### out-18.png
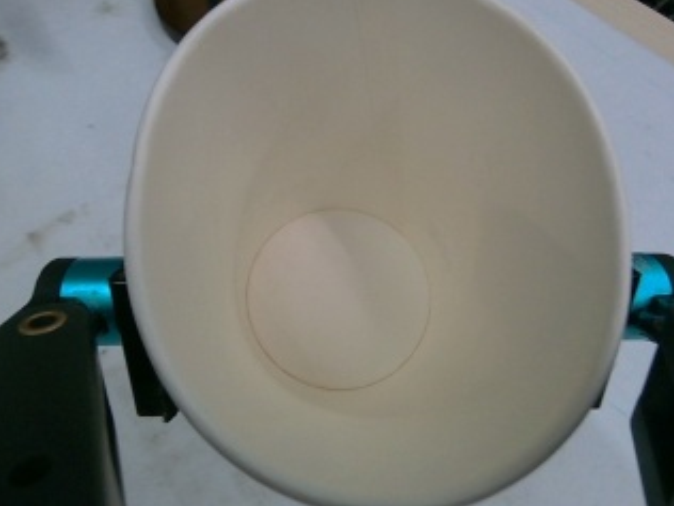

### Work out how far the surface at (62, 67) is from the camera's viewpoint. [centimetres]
About 26.8 cm.

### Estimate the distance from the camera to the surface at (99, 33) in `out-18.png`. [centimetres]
About 28.4 cm.

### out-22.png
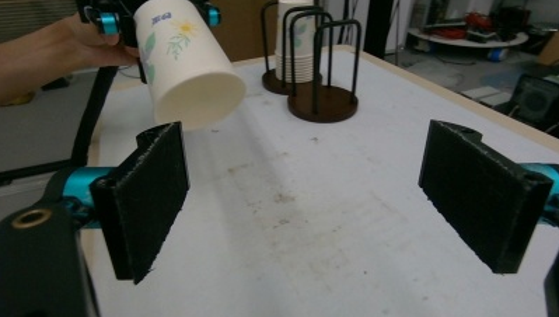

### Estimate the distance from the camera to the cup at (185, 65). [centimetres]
About 17.9 cm.

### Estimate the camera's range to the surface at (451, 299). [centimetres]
About 22.1 cm.

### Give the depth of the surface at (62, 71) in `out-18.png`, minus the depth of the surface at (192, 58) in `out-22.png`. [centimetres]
8.4 cm.

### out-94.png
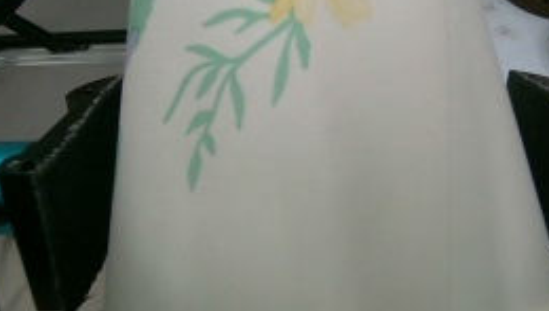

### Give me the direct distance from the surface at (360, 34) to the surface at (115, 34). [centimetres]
About 191.2 cm.

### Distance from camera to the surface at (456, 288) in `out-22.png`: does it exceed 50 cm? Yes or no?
No.

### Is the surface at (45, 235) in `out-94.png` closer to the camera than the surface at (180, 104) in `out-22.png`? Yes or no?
Yes.

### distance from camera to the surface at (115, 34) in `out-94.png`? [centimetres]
About 180.0 cm.

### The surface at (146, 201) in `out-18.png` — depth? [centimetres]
About 6.7 cm.

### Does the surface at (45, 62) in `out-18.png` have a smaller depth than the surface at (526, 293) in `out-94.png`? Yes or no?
No.

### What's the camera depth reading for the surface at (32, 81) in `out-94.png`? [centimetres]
About 162.6 cm.

